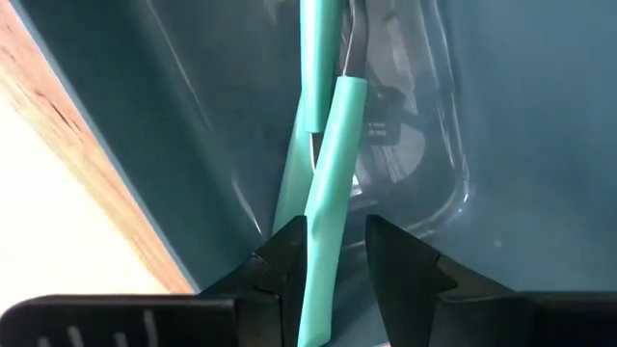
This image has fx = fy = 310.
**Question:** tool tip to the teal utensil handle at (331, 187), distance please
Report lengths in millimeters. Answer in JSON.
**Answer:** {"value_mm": 16}

